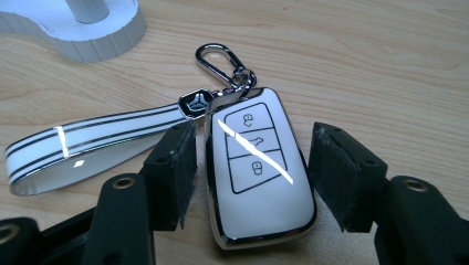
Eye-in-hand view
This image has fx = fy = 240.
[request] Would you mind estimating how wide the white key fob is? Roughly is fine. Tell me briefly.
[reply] Around 0.04 m, I'd say.
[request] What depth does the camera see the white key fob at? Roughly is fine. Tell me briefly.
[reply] That's 0.09 m.
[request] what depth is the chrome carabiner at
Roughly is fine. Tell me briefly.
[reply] Maybe 0.13 m.
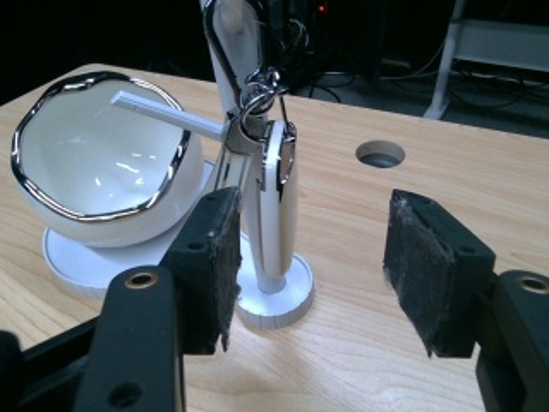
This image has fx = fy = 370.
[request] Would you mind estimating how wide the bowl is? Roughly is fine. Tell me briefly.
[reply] Around 0.13 m, I'd say.
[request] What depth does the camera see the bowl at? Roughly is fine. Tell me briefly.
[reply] That's 0.32 m.
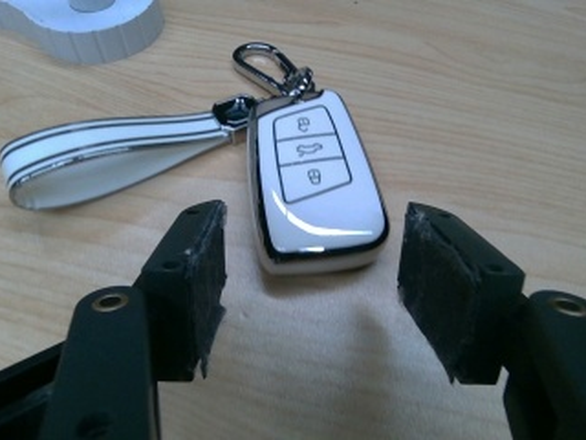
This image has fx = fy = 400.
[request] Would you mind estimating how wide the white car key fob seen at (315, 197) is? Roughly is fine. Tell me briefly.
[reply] Around 0.04 m, I'd say.
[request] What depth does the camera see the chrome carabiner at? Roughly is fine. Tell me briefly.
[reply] That's 0.16 m.
